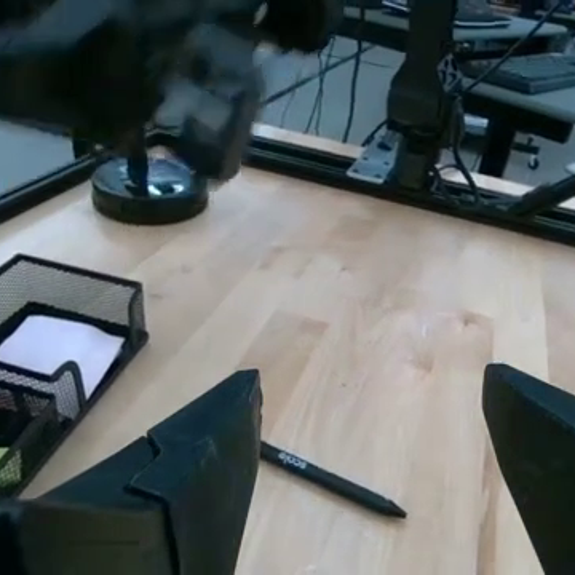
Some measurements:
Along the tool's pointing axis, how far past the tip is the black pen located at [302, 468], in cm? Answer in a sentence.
Only counting the approach direction, the black pen located at [302, 468] is forward of the fingertip plane by 16.4cm.

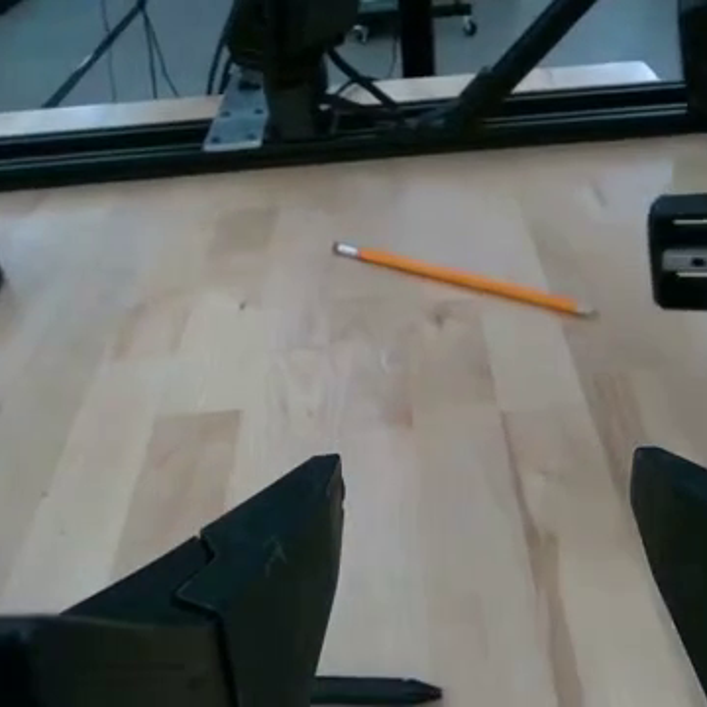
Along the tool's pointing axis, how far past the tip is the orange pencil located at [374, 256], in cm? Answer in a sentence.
Only counting the approach direction, the orange pencil located at [374, 256] is forward of the fingertip plane by 34.8cm.

